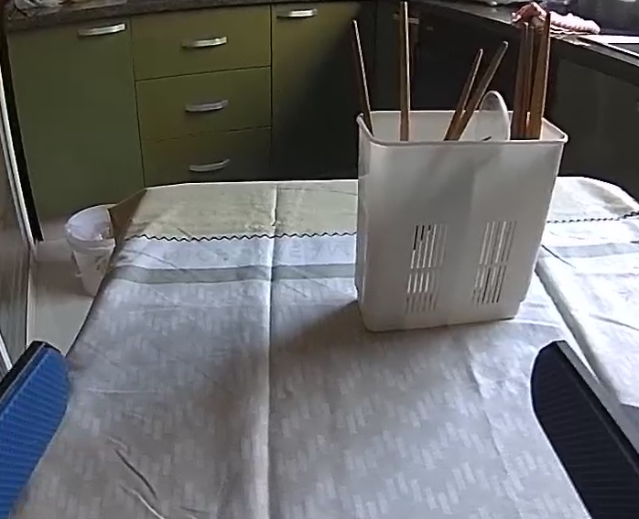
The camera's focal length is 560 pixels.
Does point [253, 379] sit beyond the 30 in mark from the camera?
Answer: no
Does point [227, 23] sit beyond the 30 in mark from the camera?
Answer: yes
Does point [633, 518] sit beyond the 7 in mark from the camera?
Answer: no
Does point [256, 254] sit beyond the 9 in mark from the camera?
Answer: yes
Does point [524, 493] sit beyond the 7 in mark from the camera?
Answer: yes
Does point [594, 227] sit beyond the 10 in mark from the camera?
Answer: yes
